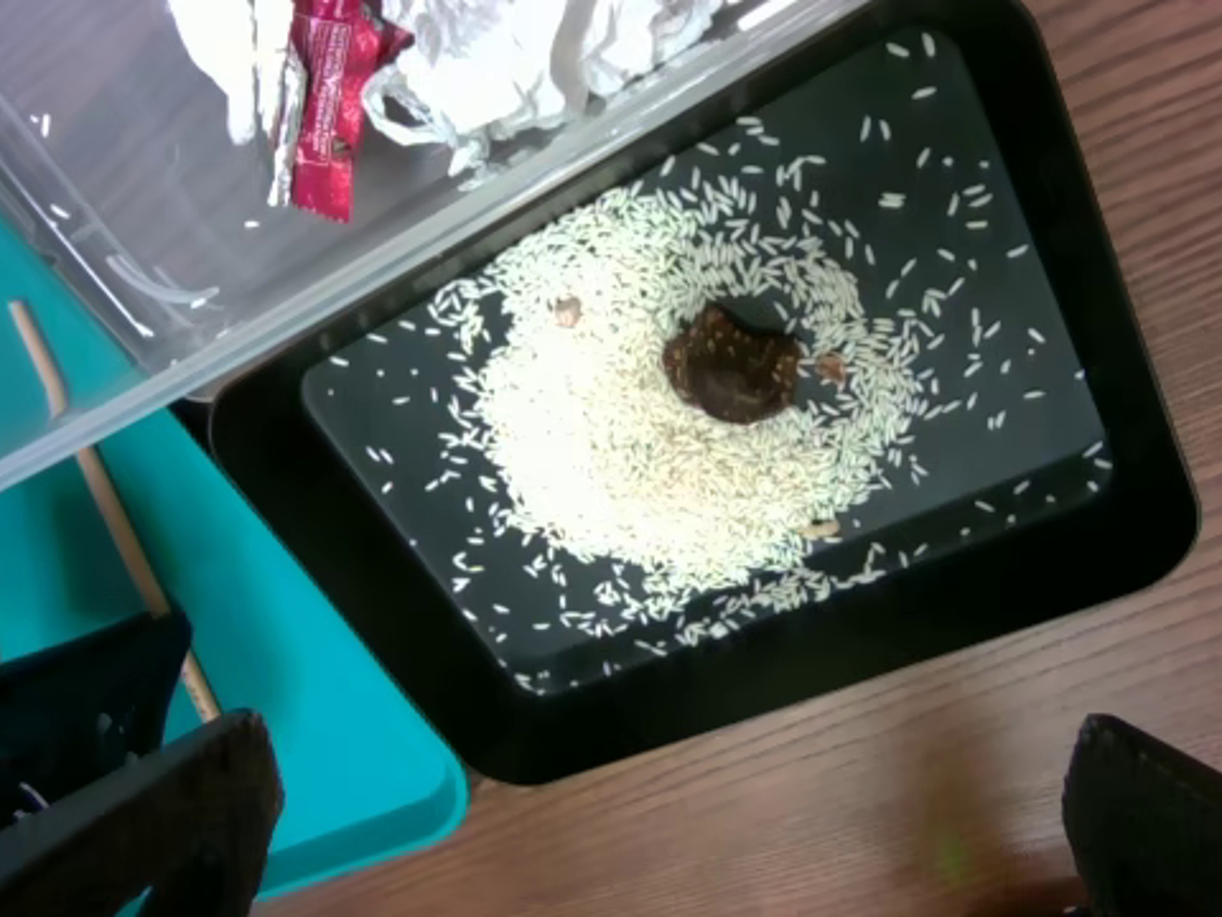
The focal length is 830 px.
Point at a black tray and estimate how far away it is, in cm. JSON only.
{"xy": [983, 589], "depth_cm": 28.6}
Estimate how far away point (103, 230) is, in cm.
27.6
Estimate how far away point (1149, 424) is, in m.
0.24
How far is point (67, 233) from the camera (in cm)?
27.7
